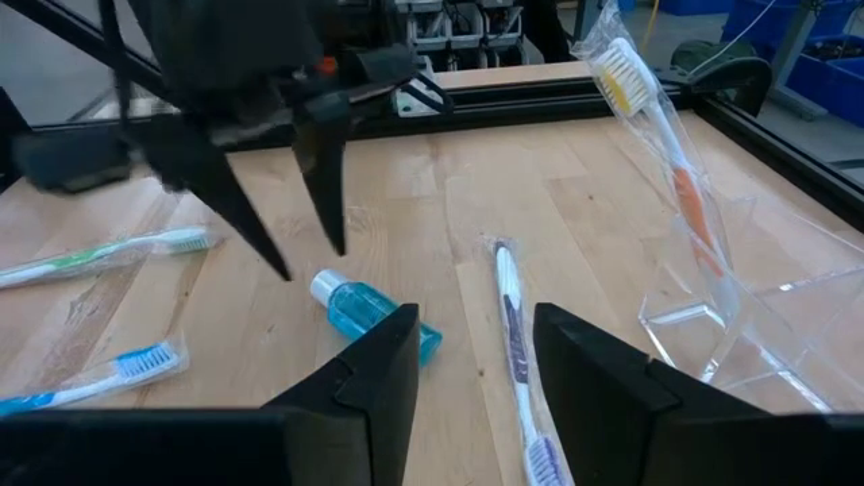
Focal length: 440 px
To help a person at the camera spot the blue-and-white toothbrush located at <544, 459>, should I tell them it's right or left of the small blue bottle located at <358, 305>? right
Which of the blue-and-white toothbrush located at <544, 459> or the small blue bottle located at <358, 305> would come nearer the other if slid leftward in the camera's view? the blue-and-white toothbrush
